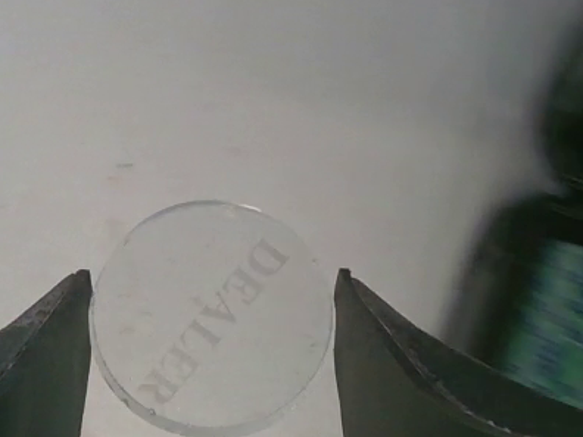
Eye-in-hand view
Measured from the camera, the surface at (249, 162) is 32 cm away.
The segment joining the surface at (543, 421) and the surface at (359, 83) has a length of 26 cm.
Seen from the camera, the surface at (543, 421) lies at a depth of 7 cm.
